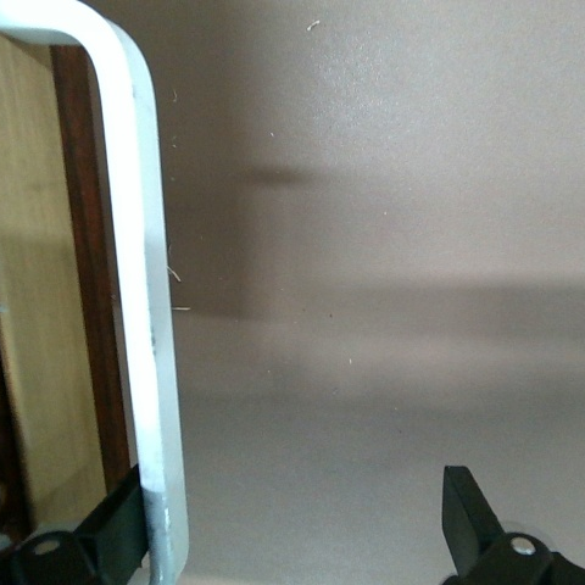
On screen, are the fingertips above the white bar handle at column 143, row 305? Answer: no
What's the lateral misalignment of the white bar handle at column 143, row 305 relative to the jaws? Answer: left: 3.9 centimetres
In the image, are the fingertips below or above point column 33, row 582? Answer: above
